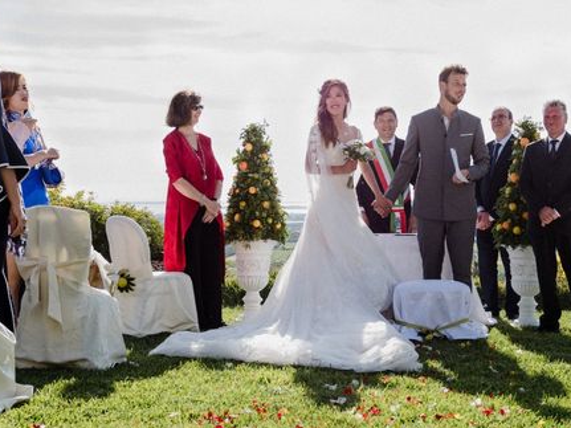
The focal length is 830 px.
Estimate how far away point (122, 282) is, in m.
9.09
